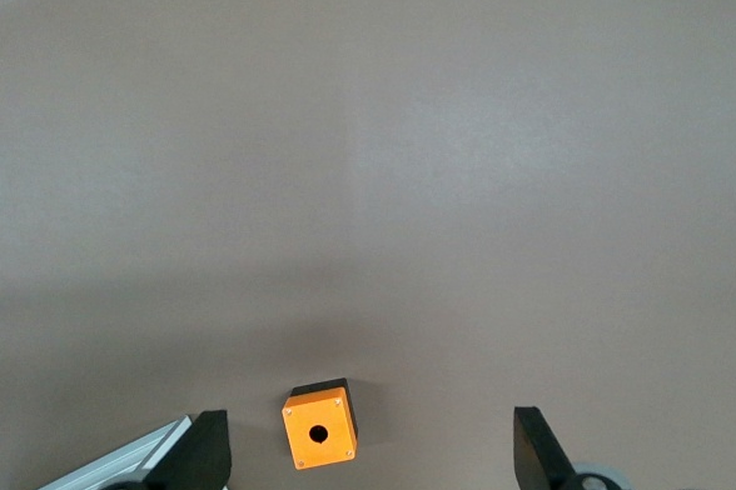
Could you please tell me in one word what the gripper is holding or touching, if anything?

Nothing

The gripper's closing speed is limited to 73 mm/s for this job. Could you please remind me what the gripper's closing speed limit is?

The gripper's closing speed limit is 73 mm/s.

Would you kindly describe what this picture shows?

A small orange and black box with a round hole in its face sits on a plain greyish surface, with two dark gripper fingers and a pale, silvery bar at the lower edge of the view.

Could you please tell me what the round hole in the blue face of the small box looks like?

The face with the round, dark hole is actually orange, not blue.

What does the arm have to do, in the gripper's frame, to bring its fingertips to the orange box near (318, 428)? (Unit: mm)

left: 86 millimeters; down: 210 millimeters; forward: 387 millimeters

